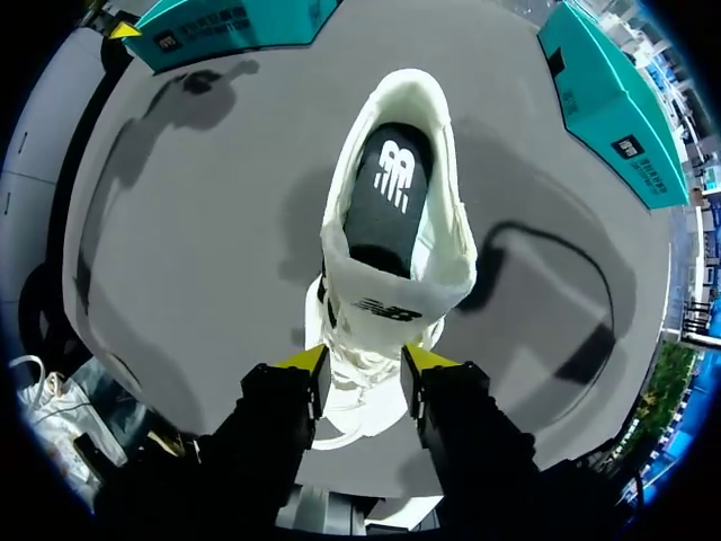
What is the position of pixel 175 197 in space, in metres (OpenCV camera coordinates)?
(-0.241, -0.078, 0.225)

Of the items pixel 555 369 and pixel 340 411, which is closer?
pixel 340 411

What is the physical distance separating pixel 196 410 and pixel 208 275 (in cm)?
20.6

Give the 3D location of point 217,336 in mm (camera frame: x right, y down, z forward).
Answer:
(-167, 87, 224)

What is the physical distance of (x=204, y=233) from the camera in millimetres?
225

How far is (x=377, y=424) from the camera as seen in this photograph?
17.2cm

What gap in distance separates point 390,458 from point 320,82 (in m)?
0.47

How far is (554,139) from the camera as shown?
0.23 metres

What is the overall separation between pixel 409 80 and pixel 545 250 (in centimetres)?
24.3

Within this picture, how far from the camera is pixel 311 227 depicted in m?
0.23

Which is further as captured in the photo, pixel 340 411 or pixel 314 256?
pixel 314 256

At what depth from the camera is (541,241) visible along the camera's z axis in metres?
0.23

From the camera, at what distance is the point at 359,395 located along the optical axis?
0.540 ft

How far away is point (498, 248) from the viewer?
0.23m

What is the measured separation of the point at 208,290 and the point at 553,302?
0.41 m

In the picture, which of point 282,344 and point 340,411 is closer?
point 340,411

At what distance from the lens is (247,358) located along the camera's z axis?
224 millimetres

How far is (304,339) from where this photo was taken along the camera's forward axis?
0.23 meters

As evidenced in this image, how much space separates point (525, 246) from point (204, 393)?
43.5cm

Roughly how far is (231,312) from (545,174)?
0.41 meters

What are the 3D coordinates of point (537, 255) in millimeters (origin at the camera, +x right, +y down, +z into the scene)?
(201, -5, 227)
